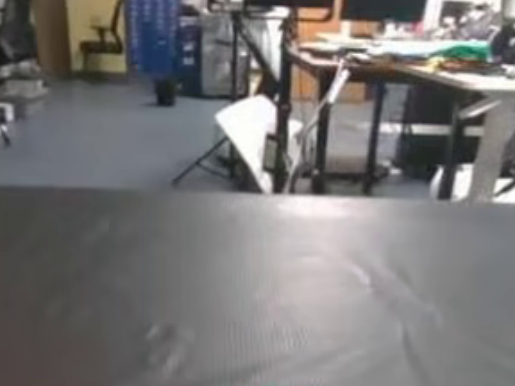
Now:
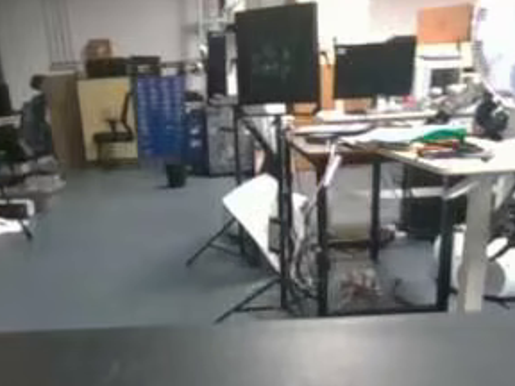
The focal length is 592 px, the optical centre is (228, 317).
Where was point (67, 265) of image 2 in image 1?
[45, 174]
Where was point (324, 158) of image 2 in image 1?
[331, 71]
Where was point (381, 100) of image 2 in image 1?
[390, 26]
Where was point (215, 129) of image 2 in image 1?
[211, 45]
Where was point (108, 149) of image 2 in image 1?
[95, 60]
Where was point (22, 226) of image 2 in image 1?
[0, 130]
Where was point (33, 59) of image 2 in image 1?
out of view
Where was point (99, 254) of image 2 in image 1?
[80, 166]
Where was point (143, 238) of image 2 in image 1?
[128, 154]
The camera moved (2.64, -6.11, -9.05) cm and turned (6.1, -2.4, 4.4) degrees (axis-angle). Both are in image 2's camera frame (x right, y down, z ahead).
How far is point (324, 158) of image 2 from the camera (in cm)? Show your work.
Match in image 1: (331, 71)
Lens distortion: small
Corrected for the turn = (331, 71) rotated by (-6.1, 2.4, -4.4) degrees = (336, 133)
Parallax in y = 133 - 158 = -25 px
Pixels from centre = 133 - 317 = -184 px
Depth = (focal length · move down - pixels from centre · move ahead) / parallax = (592 · (-6.11) - (-184) · (-9.05)) / (-25) = (-3617.12 - 1665.2) / (-25) = -5282.32 / (-25) = 211.3 cm
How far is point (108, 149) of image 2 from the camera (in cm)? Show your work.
Match in image 1: (95, 60)
Lens distortion: small
Corrected for the turn = (95, 60) rotated by (-6.1, 2.4, -4.4) degrees = (109, 143)
Parallax in y = 143 - 149 = -6 px, too small to triangulate
Estimated depth ≈ 697.8 cm
